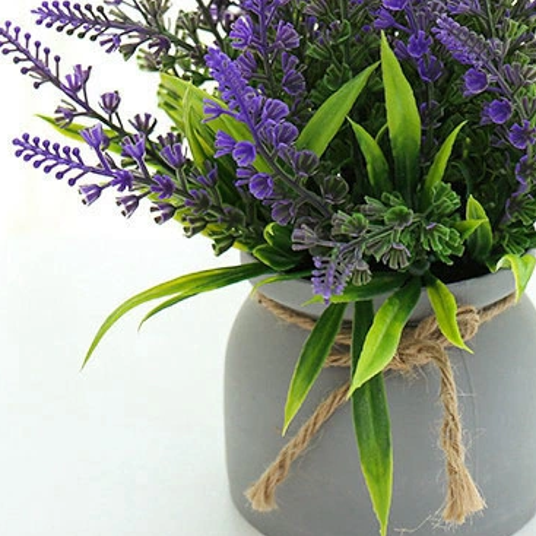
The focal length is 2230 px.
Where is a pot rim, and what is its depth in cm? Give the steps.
Location: (424, 307)
Edges: (263, 295), (514, 286)
Size in pixels = √((514 - 263)² + (295 - 286)²) = 251 px
Actual size ≈ 7.2 cm
Distance from the camera = focal length × actual size / size in pixels = 2230 × 7.2 / 251 = 64.0 cm
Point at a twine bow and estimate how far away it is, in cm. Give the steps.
Location: (403, 362)
Edges: (246, 491), (514, 301)
Size in pixels = √((514 - 246)² + (491 - 301)²) = 329 px
Actual size ≈ 9.4 cm
Distance from the camera = focal length × actual size / size in pixels = 2230 × 9.4 / 329 = 63.7 cm
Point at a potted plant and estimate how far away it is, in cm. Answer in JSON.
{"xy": [383, 152], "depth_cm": 63.8}
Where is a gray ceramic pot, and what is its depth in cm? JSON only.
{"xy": [415, 431], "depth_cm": 63.9}
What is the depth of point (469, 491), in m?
0.648
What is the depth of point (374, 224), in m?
0.606
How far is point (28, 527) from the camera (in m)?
0.697
